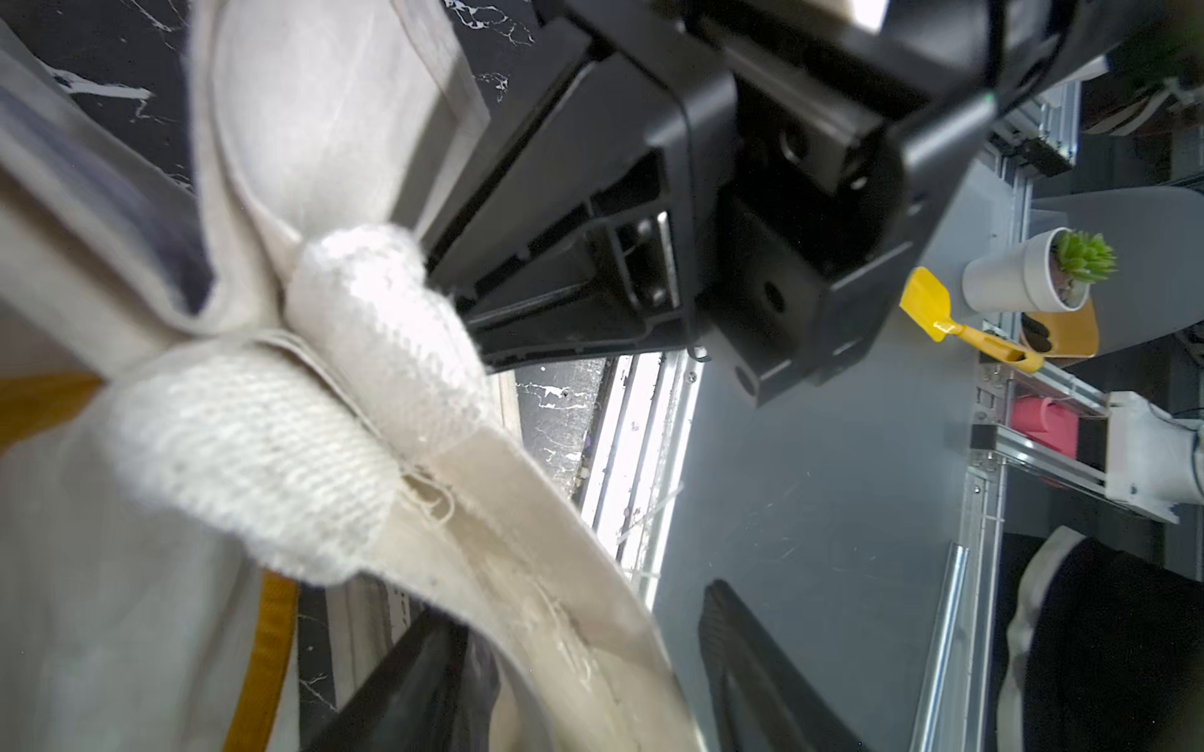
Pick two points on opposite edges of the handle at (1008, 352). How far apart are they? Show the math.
Actual span ≈ 11.3 cm
Edges: (960, 331), (1041, 366)
Apparent span = √((1041 − 960)² + (366 − 331)²) = 88 px
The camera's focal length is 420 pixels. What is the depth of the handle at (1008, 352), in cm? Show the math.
Distance = focal length × actual span / apparent span = 420 × 11.3 / 88 = 53.9 cm
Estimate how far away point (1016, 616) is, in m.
0.564
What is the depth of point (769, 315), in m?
0.088
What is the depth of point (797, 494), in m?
0.449
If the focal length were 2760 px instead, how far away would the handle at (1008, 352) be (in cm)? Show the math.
Distance = focal length × actual span / apparent span = 2760 × 11.3 / 88 = 354.4 cm
